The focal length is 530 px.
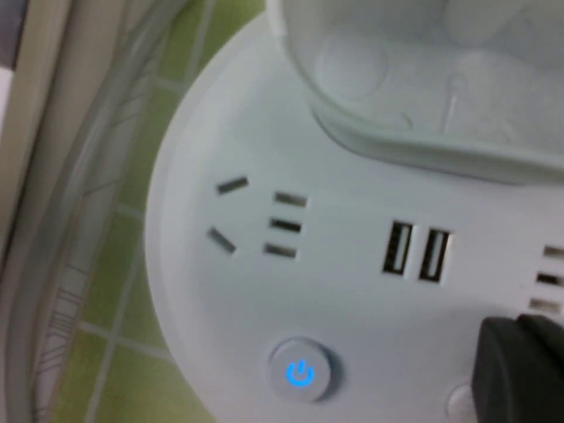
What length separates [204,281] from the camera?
0.129 m

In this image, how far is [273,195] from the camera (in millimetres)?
124

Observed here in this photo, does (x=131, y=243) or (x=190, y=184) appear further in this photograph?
(x=131, y=243)

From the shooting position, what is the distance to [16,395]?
157mm

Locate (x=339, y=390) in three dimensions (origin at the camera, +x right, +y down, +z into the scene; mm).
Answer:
(14, 43, 127)

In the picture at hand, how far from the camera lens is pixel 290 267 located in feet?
0.411

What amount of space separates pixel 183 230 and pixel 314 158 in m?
0.036

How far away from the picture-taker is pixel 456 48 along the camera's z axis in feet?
0.389

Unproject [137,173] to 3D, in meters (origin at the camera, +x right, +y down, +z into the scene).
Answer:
(-0.042, -0.011, 0.159)

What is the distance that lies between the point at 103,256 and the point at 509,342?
0.384 ft

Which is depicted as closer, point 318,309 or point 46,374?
point 318,309

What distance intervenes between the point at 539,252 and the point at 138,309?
0.113m

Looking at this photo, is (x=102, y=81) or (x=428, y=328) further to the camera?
(x=102, y=81)

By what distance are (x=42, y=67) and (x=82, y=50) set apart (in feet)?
0.073

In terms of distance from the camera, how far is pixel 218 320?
0.129 m

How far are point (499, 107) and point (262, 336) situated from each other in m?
0.076

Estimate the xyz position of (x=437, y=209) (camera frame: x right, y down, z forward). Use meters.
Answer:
(0.036, 0.000, 0.120)

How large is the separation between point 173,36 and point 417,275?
0.309 ft

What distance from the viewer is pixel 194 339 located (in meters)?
0.132

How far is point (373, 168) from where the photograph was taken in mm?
121

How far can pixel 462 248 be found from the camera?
0.120 metres
